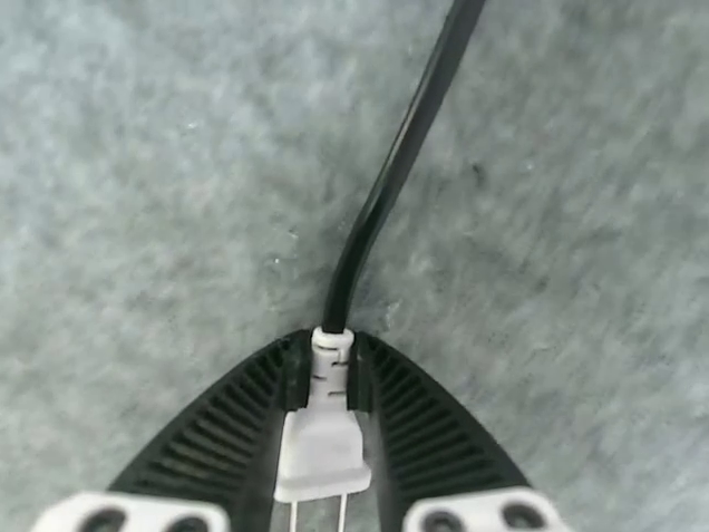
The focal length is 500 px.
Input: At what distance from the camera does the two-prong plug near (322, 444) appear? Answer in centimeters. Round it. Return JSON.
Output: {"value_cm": 12}
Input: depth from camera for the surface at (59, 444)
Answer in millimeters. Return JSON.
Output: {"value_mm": 128}
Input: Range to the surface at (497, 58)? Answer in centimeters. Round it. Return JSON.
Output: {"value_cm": 10}
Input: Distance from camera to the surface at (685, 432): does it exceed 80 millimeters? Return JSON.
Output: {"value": true}
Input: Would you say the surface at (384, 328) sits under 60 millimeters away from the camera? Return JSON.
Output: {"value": false}
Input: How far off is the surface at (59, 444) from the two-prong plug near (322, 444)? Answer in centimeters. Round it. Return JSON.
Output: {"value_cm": 7}
